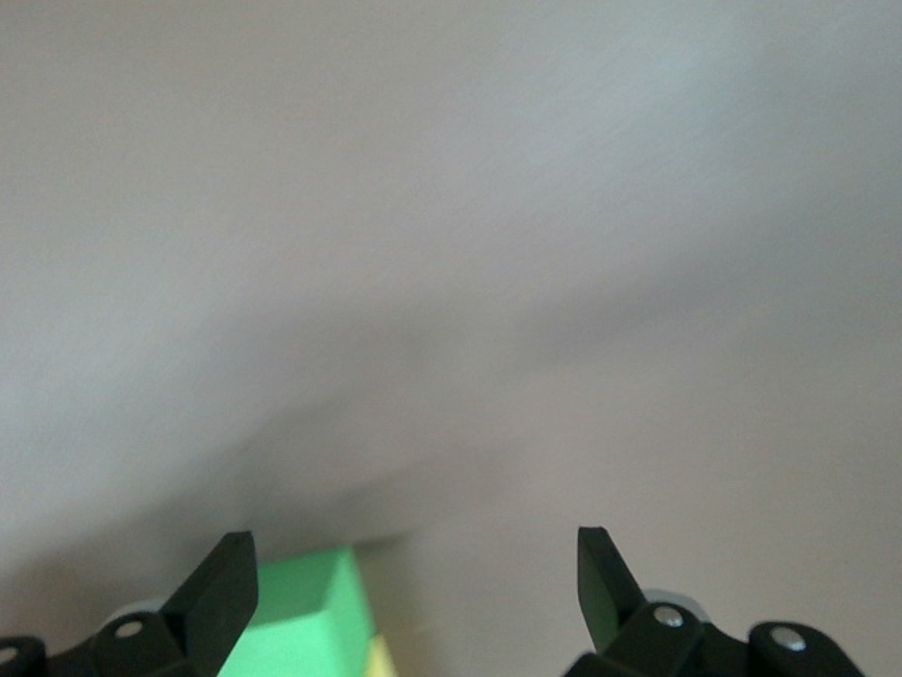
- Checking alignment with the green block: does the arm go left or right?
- Left
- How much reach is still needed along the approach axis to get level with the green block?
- 2.8 in
